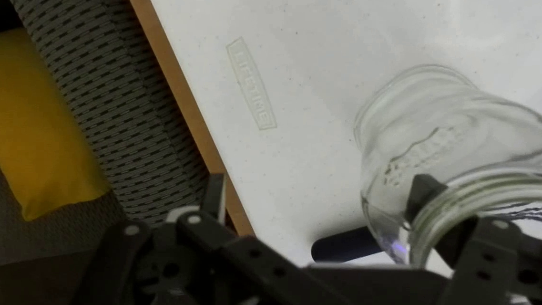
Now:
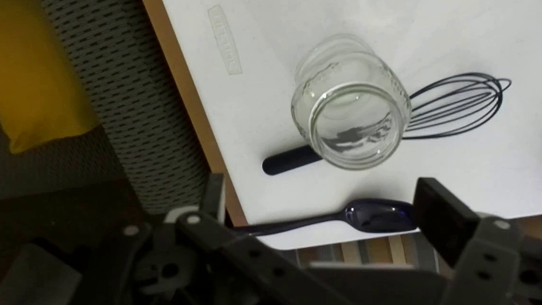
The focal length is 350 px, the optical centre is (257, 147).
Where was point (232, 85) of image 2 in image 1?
[264, 143]
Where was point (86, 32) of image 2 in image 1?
[88, 84]
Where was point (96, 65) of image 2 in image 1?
[101, 122]
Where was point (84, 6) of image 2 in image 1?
[84, 54]
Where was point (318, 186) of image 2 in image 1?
hidden
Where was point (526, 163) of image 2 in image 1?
out of view
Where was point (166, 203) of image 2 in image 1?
hidden
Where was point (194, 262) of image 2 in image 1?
on the gripper
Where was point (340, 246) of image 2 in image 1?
out of view
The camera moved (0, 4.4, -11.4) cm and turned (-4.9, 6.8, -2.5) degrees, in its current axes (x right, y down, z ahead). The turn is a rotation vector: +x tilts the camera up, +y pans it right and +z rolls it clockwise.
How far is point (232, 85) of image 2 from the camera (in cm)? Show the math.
Match in image 1: (264, 143)
Lens distortion: small
With the camera's turn undone = (264, 143) rotated by (4.9, -6.8, 2.5) degrees = (223, 112)
Shift in y = 112 − 85 = 27 px
Pixels from centre = 112 − 147 = -35 px
Depth = (focal length × move down − pixels from centre × move ahead) / shift = (350 × 4.4 − (-35) × (-11.4)) / 27 = (1540 − 399) / 27 = 1141 / 27 = 42.3 cm
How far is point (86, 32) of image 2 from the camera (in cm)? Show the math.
Match in image 1: (88, 84)
Lens distortion: small
With the camera's turn undone = (88, 84) rotated by (4.9, -6.8, 2.5) degrees = (33, 38)
Shift in x = 33 − 86 = -53 px
Pixels from centre = 33 − 257 = -224 px
Depth = (focal length × move right − pixels from centre × move ahead) / shift = (350 × 0 − (-224) × (-11.4)) / (-53) = (0 − 2553.6) / (-53) = -2553.6 / (-53) = 48.2 cm
